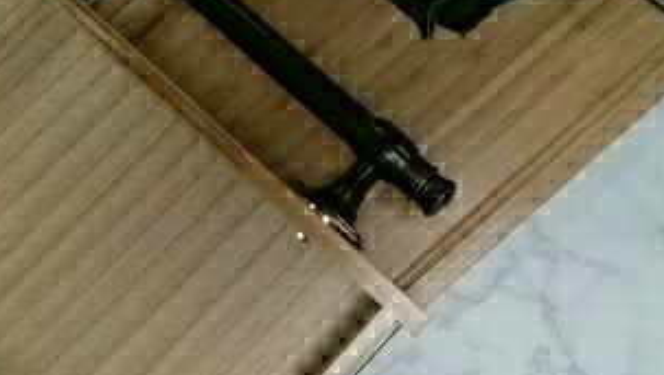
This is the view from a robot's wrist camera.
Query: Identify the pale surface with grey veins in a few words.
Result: A white marble-patterned surface
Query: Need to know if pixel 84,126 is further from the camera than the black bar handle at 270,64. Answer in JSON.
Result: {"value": true}
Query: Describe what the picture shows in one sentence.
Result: A tilted close-up shows a black bar handle with a flared base beside the edge of a wooden panel, with more wood behind it and a white marble-patterned surface at the lower right.
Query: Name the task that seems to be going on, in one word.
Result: Opening
